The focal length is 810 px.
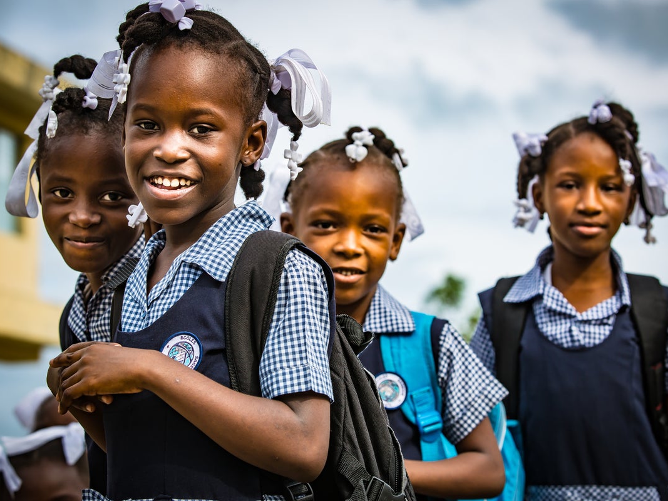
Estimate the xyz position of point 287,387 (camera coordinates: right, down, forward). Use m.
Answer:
(-0.10, 0.28, 1.66)

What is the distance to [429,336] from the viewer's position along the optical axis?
9.60ft

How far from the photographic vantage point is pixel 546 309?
11.6ft

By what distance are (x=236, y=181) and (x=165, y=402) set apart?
0.66 m

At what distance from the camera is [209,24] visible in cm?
203

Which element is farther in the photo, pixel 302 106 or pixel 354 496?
pixel 302 106

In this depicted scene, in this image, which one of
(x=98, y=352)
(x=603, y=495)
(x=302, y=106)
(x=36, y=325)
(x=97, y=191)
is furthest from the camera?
(x=36, y=325)

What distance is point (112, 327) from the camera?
2092 mm

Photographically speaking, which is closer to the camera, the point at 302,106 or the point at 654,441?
the point at 302,106

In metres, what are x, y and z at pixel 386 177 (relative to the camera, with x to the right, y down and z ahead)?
(0.21, -0.30, 3.29)

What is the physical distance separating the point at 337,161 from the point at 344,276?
0.52 metres

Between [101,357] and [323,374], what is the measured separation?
46 centimetres

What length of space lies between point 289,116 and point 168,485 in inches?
41.4

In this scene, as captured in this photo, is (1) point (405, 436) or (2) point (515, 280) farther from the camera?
(2) point (515, 280)

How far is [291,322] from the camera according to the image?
5.69 feet

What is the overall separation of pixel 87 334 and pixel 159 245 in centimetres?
54

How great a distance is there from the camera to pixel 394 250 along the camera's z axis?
3.32 m

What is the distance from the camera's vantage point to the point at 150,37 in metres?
1.99

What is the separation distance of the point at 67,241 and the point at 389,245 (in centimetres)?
124

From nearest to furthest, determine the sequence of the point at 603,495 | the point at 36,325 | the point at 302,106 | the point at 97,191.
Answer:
the point at 302,106, the point at 97,191, the point at 603,495, the point at 36,325

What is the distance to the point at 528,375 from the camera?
11.2ft

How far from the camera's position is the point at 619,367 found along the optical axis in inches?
130

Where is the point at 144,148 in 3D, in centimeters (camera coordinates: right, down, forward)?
(-45, -24, 195)
